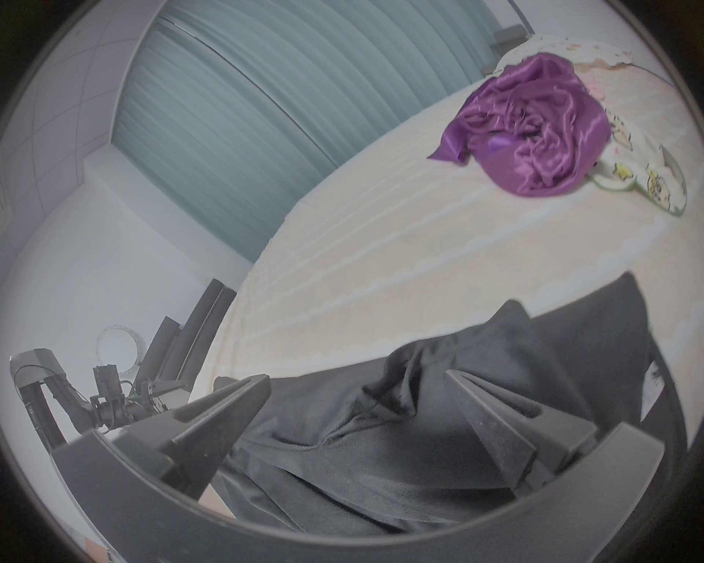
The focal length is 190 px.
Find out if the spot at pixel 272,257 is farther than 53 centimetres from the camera yes
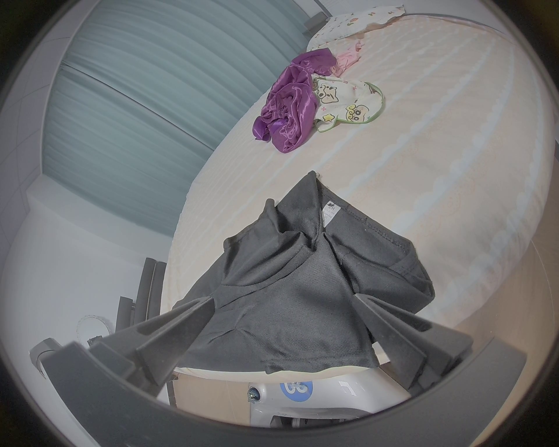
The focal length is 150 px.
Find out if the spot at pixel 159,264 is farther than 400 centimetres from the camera no
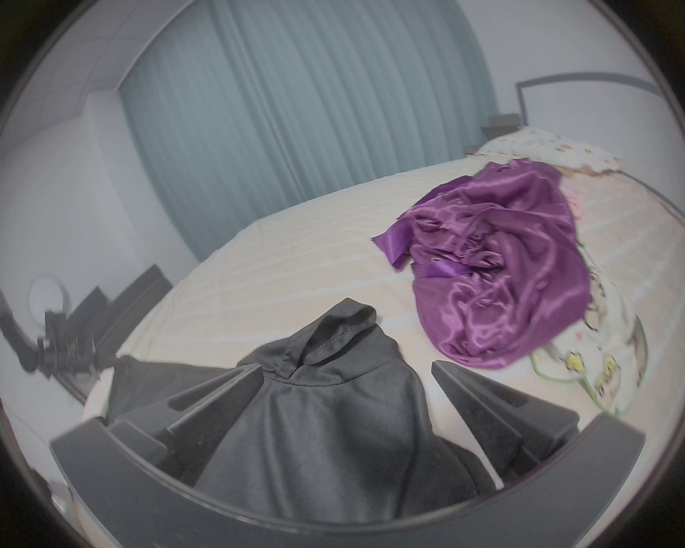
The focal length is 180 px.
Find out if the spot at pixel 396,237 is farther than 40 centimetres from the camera no
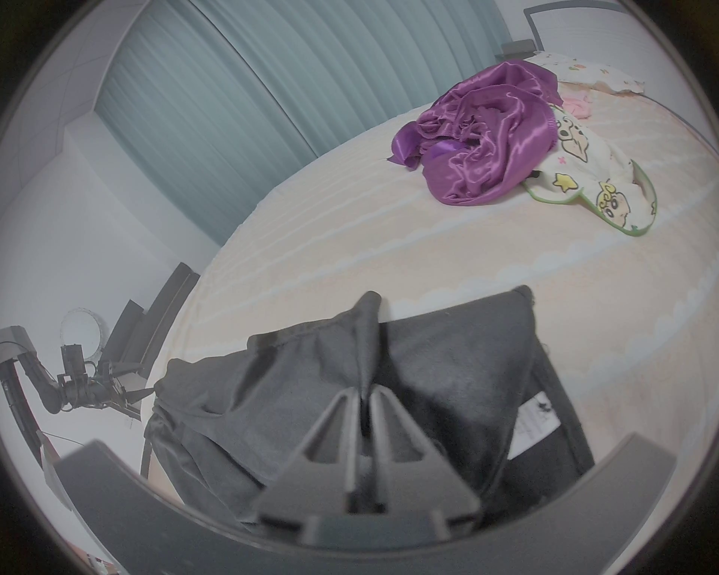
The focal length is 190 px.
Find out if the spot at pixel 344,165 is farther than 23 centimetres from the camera yes
